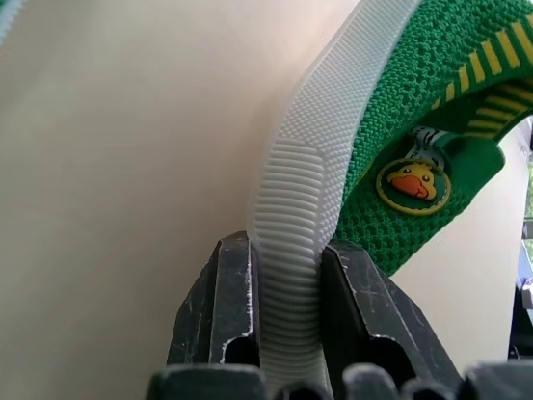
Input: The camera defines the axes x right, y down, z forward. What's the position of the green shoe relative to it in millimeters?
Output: 48, -19, 133
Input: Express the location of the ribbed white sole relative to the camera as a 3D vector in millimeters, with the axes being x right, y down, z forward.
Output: 9, -6, 84
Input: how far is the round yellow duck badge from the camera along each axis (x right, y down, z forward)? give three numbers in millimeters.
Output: 54, -16, 131
